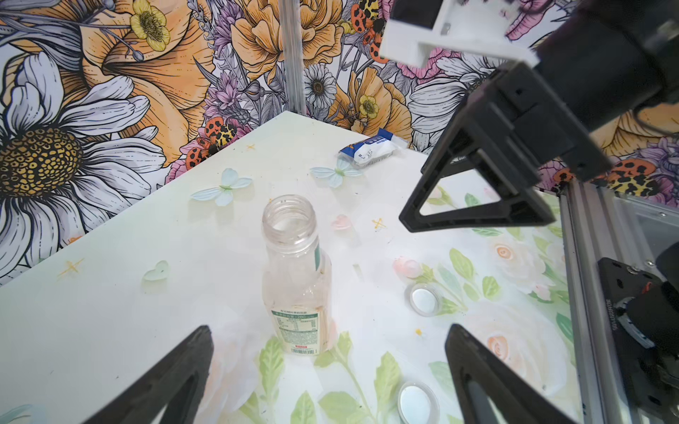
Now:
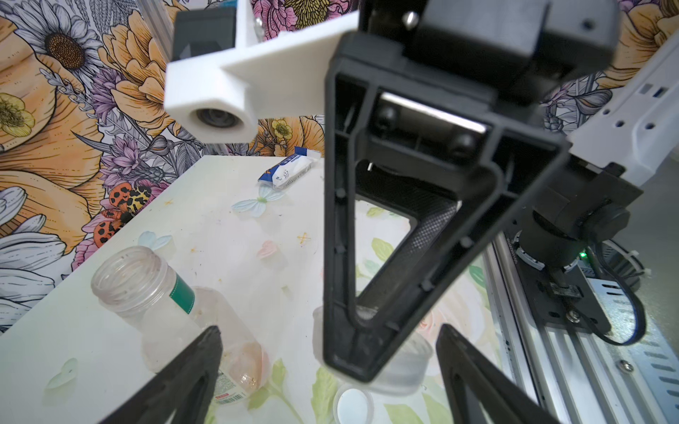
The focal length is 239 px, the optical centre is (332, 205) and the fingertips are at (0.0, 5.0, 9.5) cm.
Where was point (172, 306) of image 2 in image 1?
[311, 260]
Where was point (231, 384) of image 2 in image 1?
[315, 341]
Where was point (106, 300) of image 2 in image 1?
[271, 237]
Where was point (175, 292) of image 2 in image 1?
[316, 248]
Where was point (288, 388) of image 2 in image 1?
[352, 360]
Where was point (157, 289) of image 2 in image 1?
[311, 243]
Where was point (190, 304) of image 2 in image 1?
[319, 262]
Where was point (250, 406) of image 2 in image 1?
[315, 363]
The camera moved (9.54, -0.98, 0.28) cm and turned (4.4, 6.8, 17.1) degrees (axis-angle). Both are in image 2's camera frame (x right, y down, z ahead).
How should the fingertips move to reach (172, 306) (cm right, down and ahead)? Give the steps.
Match in image 1: (311, 260)
Lens distortion: small
With the camera's turn undone = (311, 260) rotated by (-4.4, -6.8, -17.1) degrees = (302, 289)
Shift in x = 302 − 172 = 130 px
Pixels from centre = 302 − 332 = -30 px
Depth = (focal length × move right − pixels from centre × move ahead) ÷ shift = (239 × 9.54 − (-30) × 0.28) ÷ 130 = (2280.06 − (-8.4)) ÷ 130 = 2288.46 ÷ 130 = 17.6 cm
Right of the camera ≈ -11.8 cm
Down from the camera ≈ 7.0 cm
From the fingertips = (right, down, depth) − fingertips = (-11.8, 7.0, 17.6) − (0.0, 5.0, 9.5) = (-11.8, 2.0, 8.1) cm
If I closed now, would that point be between the fingertips? no
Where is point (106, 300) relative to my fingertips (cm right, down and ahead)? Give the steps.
Match in image 1: (271, 237)
Lens distortion: small
With the camera's turn undone = (271, 237) rotated by (-4.4, -6.8, -17.1) degrees = (255, 279)
Shift in x = 255 − 106 = 149 px
Pixels from centre = 255 − 332 = -77 px
Depth = (focal length × move right − pixels from centre × move ahead) ÷ shift = (239 × 9.54 − (-77) × 0.28) ÷ 149 = (2280.06 − (-21.56)) ÷ 149 = 2301.62 ÷ 149 = 15.4 cm
Right of the camera ≈ -14.6 cm
Down from the camera ≈ 5.8 cm
From the fingertips = (right, down, depth) − fingertips = (-14.6, 5.8, 15.4) − (0.0, 5.0, 9.5) = (-14.6, 0.8, 5.9) cm
If I closed now, would that point be between the fingertips? no
